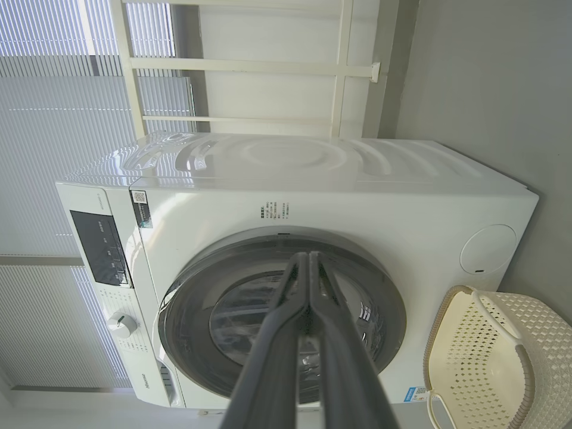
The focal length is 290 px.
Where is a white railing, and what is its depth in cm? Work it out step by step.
Pixel: (338, 69)
Edges: (121, 69), (379, 66)
Size in pixels = √((379 − 121)² + (69 − 66)²) = 258 px
Actual size ≈ 84.3 cm
Depth = focal length × actual size / size in pixels = 290 × 84.3 / 258 = 94.8 cm
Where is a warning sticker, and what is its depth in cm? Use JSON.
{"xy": [417, 392], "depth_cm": 69.7}
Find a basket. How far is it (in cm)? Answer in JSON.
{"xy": [510, 362], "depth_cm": 54.7}
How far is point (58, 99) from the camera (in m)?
1.044
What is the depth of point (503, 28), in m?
0.552
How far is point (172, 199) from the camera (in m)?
0.427
